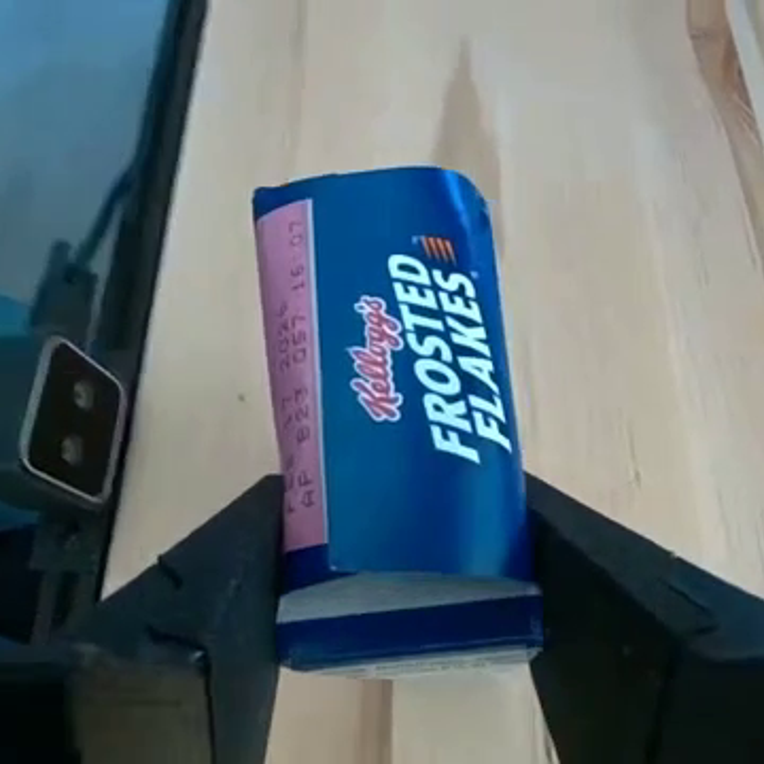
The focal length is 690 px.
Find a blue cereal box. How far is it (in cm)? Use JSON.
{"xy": [410, 601], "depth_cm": 8.5}
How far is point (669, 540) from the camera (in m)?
0.201
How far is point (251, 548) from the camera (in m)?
0.079
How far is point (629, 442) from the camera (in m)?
0.215
